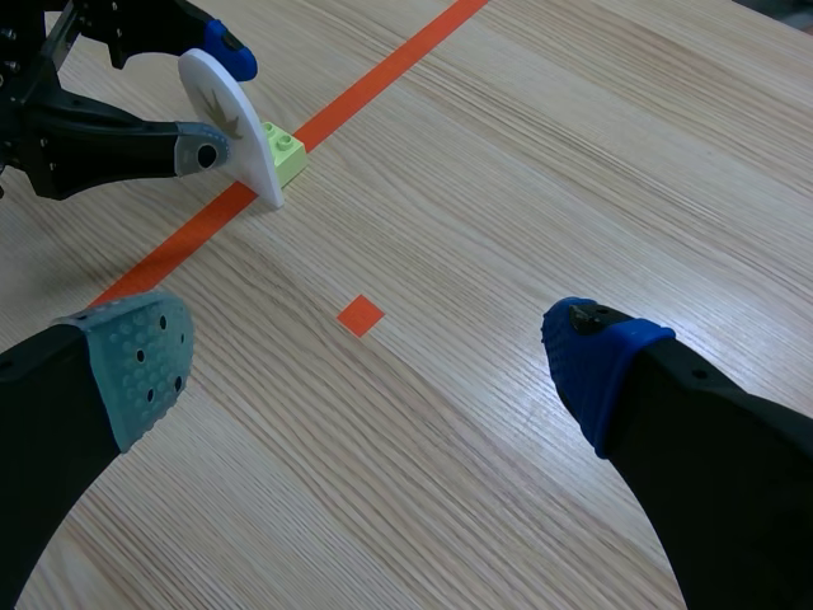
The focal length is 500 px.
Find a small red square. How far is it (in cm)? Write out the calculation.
Position in the image: (360, 317)
Opposite edges: (348, 327), (372, 304)
Apparent size = sqrt((372 - 348)^2 + (327 - 304)^2) = 33 px
True size: about 1.9 cm
Depth = focal length * true size / apparent size = 500 * 1.9 / 33 = 28.8 cm
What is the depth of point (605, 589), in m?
0.230
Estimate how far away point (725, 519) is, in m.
0.070
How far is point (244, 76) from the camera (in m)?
0.286
